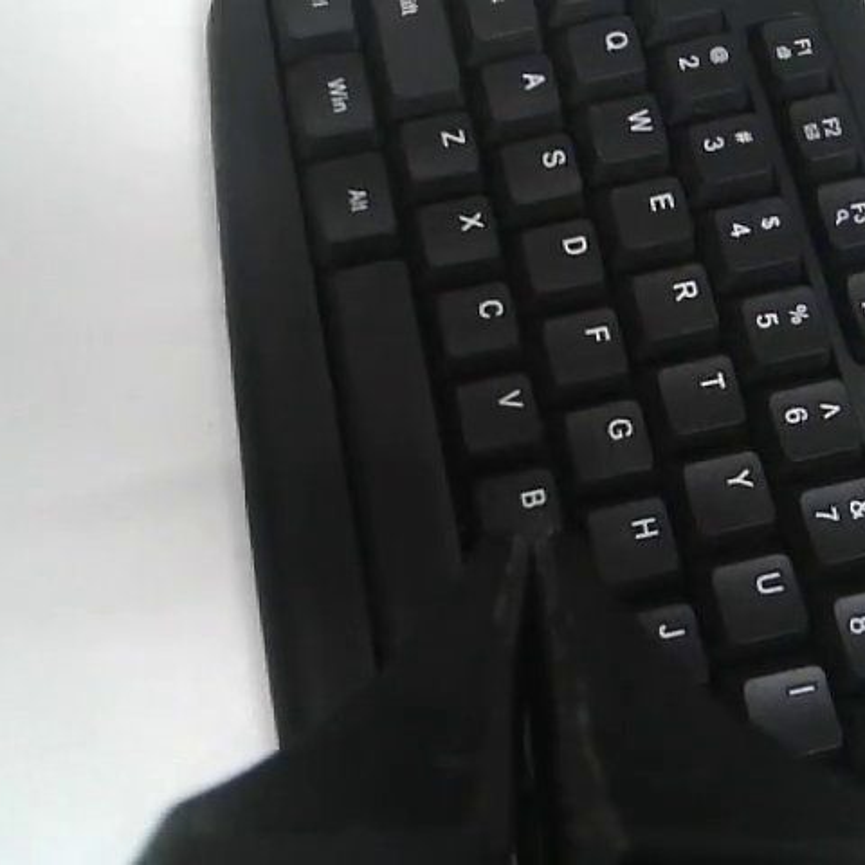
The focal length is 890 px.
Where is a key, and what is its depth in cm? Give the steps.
Pixel: (420, 80)
Endpoints: (379, 61), (452, 47)
Apparent size = sqrt((452 - 379)**2 + (61 - 47)**2) = 74 px
Actual size ~ 1.5 cm
Depth = focal length * actual size / apparent size = 890 * 1.5 / 74 = 18.0 cm
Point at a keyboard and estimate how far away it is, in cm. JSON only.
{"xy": [597, 269], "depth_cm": 17.2}
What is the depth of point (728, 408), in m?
0.164
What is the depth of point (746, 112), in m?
0.182
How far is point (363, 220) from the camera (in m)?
0.176
